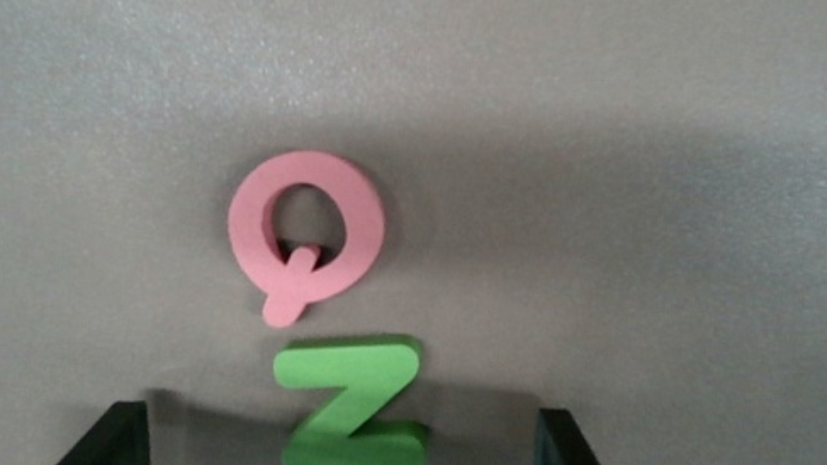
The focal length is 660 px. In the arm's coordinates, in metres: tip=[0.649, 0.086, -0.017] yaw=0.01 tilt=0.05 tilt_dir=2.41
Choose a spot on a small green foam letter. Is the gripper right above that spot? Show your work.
Small green foam letter: at (338, 442)
Spot straight below the gripper: (342, 439)
Gap right in the picture ≈ 0.002 m
Gap up in the picture ≈ 0.008 m
Picture right, in the arm's axes = (cos(yaw), sin(yaw)) = (cos(0.01), sin(0.01)) = (1.000, 0.010)
Picture up, in the arm's axes = (-sin(yaw), cos(yaw)) = (-0.010, 1.000)
Move = gap right * picture right + gap up * picture up = 0.002 * (1.000, 0.010) + 0.008 * (-0.010, 1.000) = (0.002, 0.008) m
New position = tip + move = (0.649, 0.086) + (0.002, 0.008) = (0.651, 0.094) m
Length of the move = sqrt(0.002^2 + 0.008^2) = 0.008 m
Lined up (within 0.02 m)? 0.008 < 0.02, so yes
